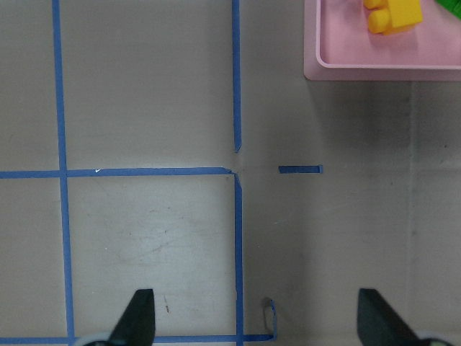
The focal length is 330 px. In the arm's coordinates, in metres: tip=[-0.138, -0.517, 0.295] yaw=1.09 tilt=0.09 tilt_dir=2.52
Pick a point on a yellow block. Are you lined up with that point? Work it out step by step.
Yellow block: at (392, 16)
Spot straight below the gripper: (240, 211)
Gap right in the image ~ 0.190 m
Gap up in the image ~ 0.243 m
Image right, in the arm's axes = (cos(yaw), sin(yaw)) = (cos(1.09), sin(1.09)) = (0.462, 0.887)
Image up, in the arm's axes = (-sin(yaw), cos(yaw)) = (-0.887, 0.462)
Move = gap right * image right + gap up * image up = 0.190 * (0.462, 0.887) + 0.243 * (-0.887, 0.462) = (-0.128, 0.281) m
Target = tip + move = (-0.138, -0.517) + (-0.128, 0.281) = (-0.266, -0.236) m
Length of the move = sqrt((-0.128)**2 + 0.281**2) = 0.309 m
Lined up (within 0.02 m)? 0.309 >= 0.02, so no
